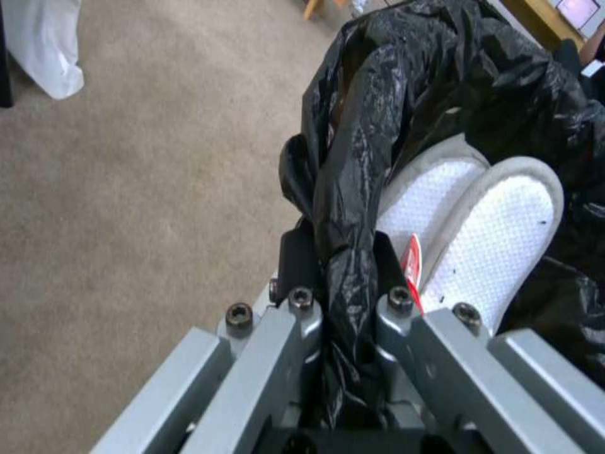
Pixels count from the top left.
Looking at this photo, what's the depth of the spot at column 39, row 335? Answer in m. Answer: The spot at column 39, row 335 sits about 0.45 m away.
Looking at this photo, what's the depth of the spot at column 43, row 251? Answer in m. Answer: The spot at column 43, row 251 sits about 0.51 m away.
Looking at this photo, what's the depth of the spot at column 196, row 288? Answer in m. Answer: The spot at column 196, row 288 sits about 0.61 m away.
